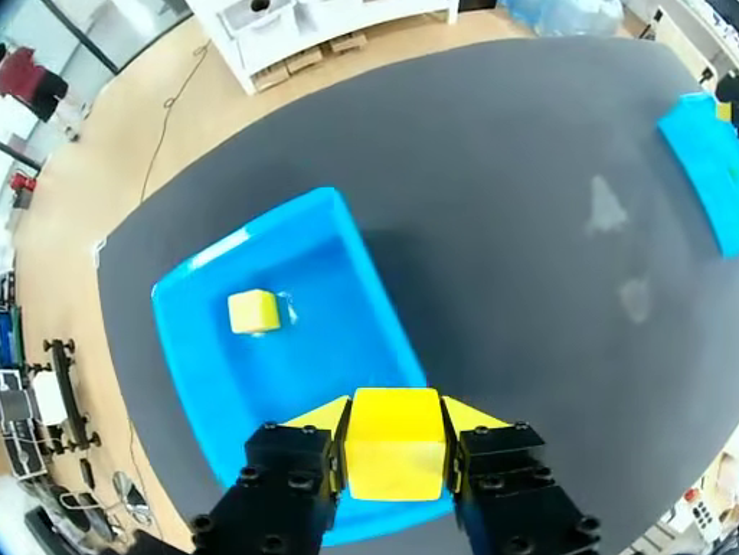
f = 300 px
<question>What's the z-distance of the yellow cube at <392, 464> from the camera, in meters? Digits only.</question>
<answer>0.095</answer>
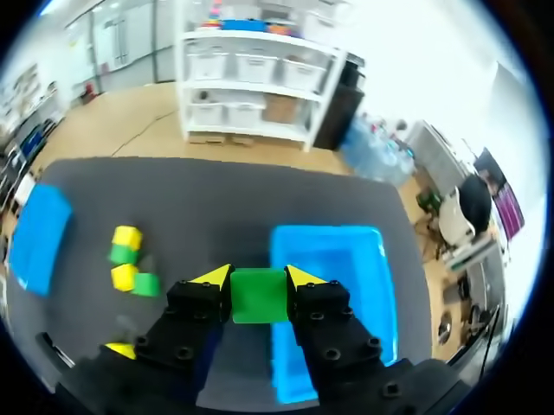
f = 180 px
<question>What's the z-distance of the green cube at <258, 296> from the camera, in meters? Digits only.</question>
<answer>0.107</answer>
